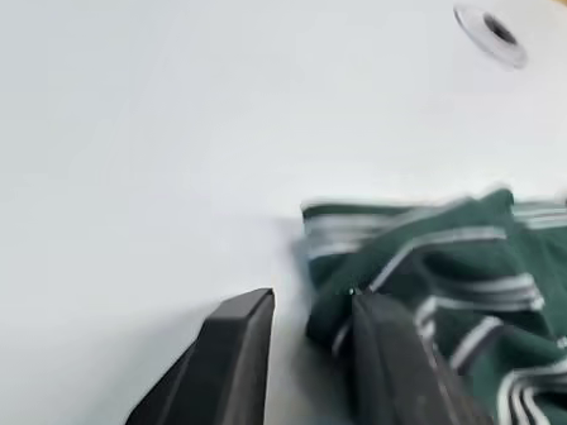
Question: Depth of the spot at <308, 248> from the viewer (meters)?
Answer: About 0.118 m

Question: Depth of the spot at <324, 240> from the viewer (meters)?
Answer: About 0.113 m

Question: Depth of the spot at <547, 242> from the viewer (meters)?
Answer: About 0.152 m

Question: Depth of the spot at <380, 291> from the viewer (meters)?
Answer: About 0.098 m

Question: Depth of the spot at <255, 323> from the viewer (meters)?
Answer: About 0.076 m

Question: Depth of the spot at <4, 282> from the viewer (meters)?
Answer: About 0.088 m

